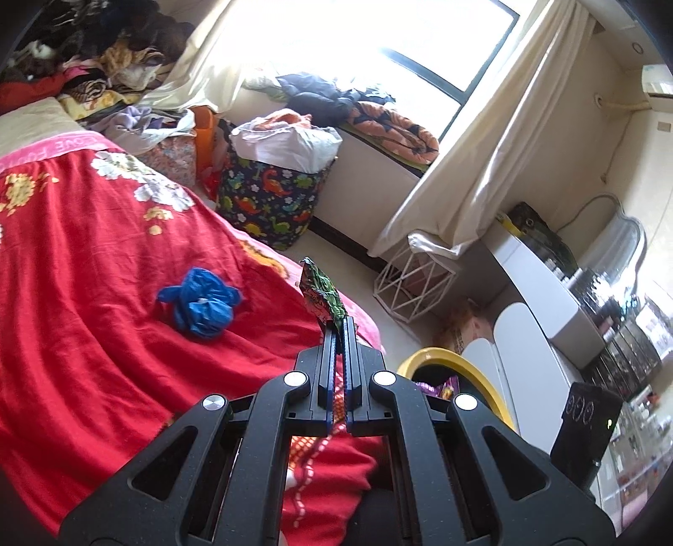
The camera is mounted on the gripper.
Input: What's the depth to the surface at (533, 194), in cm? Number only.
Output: 116.8
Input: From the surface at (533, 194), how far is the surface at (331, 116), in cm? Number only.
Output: 125.7
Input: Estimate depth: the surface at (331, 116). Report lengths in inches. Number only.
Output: 47.8
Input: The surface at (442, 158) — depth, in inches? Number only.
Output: 43.1
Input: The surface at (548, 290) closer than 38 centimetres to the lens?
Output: nope
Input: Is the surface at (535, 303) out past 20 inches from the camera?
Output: yep
